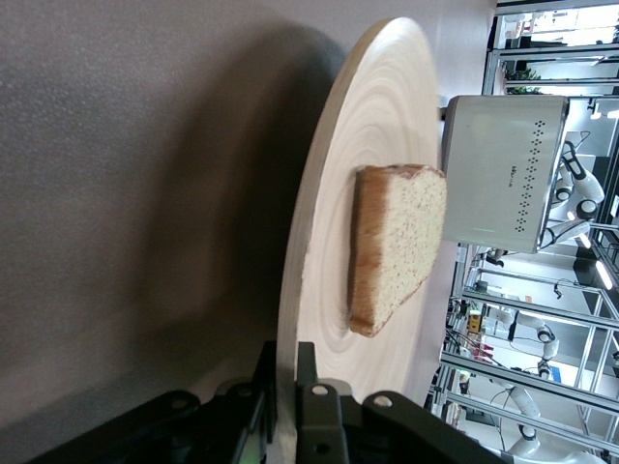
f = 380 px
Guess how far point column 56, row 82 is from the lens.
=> 9.9 centimetres.
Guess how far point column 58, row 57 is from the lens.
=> 9.8 centimetres.
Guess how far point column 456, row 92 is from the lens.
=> 74.9 centimetres.
